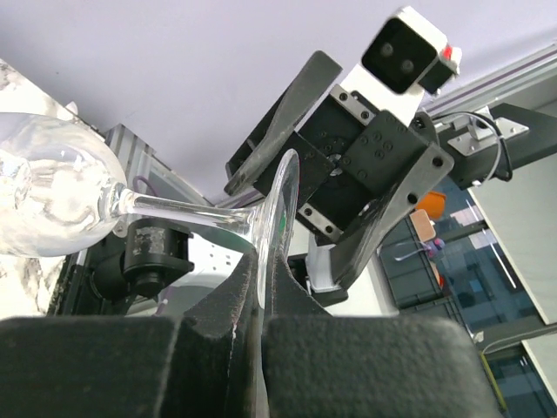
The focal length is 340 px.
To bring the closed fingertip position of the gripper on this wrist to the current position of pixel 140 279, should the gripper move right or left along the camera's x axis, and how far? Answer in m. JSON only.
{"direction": "left", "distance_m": 0.159}

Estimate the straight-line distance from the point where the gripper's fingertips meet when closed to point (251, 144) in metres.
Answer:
0.10

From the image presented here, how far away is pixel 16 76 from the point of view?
48.3 centimetres

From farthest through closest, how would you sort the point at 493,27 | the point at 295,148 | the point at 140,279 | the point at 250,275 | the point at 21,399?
1. the point at 493,27
2. the point at 140,279
3. the point at 295,148
4. the point at 250,275
5. the point at 21,399

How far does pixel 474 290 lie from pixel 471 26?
89.45 inches

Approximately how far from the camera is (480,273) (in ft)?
7.91

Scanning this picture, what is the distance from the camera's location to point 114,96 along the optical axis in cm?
58.7

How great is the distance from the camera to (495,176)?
54.4 cm

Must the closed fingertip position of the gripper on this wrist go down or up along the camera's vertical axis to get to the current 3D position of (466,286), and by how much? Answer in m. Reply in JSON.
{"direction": "down", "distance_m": 0.499}

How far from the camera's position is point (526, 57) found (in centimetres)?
60.6

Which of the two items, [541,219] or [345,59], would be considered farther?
[541,219]

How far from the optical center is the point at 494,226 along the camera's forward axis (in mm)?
2487

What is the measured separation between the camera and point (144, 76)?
22.27 inches

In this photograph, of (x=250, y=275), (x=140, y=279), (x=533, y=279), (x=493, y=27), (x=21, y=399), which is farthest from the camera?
(x=533, y=279)

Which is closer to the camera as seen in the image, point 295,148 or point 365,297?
point 295,148

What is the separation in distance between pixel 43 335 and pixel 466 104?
0.75 m

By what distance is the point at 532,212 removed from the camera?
95.21 inches

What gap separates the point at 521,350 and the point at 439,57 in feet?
9.01

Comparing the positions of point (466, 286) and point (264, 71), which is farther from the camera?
point (466, 286)

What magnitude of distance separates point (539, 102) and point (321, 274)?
2.53 m

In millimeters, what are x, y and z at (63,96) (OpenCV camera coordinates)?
(-369, -198, 572)

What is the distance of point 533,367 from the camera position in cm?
221.2

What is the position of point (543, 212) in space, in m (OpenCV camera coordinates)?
(1.855, -0.002, 2.386)

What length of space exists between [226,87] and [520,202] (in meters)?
2.64

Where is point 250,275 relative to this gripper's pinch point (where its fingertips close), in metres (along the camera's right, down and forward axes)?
(-0.003, 0.001, -0.039)

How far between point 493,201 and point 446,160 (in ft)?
9.13

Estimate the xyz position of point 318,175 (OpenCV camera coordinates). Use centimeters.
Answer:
(2.5, -2.6, 23.5)
